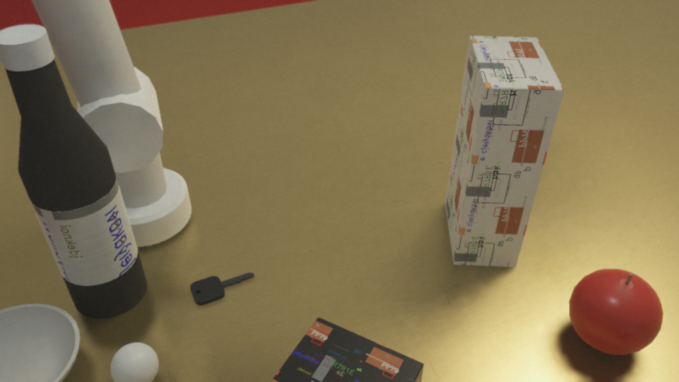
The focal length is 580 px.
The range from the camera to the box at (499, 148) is 44.2 cm.
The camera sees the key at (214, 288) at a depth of 49.5 cm.
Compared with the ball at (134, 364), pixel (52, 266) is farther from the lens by 11.5 cm.
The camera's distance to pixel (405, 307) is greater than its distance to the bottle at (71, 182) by 9.3 cm.
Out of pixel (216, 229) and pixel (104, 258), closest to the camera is pixel (104, 258).
